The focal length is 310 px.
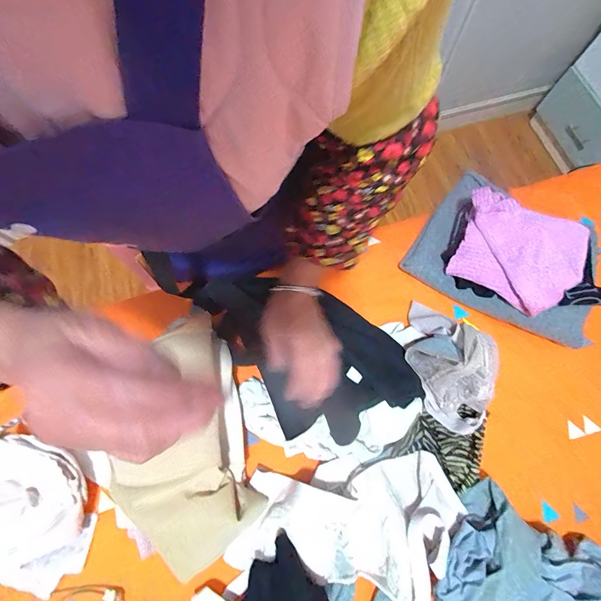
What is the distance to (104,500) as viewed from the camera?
483 millimetres

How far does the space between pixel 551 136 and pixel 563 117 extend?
0.228ft

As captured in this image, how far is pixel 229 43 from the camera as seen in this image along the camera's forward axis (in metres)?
0.110

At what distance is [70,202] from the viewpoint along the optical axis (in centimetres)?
18.2

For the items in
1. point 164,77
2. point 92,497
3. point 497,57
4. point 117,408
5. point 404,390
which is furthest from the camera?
point 497,57

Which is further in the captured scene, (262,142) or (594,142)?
(594,142)

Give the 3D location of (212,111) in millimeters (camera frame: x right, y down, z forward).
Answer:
(-37, -79, 132)

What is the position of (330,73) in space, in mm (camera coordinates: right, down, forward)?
(11, -86, 120)

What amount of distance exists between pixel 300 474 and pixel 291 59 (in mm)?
516

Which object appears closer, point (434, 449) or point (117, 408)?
point (117, 408)

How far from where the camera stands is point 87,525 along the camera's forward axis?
461mm

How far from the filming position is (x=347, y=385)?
0.447 meters

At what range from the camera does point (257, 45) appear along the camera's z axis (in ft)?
0.355

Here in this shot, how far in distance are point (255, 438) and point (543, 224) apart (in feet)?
1.934

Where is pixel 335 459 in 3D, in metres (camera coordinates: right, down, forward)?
(0.054, 0.248, 0.489)

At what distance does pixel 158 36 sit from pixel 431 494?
55.0 centimetres

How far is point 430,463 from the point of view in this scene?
18.50 inches

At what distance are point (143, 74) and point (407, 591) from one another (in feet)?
1.915

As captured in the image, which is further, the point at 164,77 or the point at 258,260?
the point at 258,260

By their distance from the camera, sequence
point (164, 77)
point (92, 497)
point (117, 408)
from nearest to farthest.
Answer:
1. point (164, 77)
2. point (117, 408)
3. point (92, 497)

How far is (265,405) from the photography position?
49.8 centimetres

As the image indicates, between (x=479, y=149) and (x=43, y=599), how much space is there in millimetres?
1700

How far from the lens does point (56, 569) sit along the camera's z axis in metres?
0.440
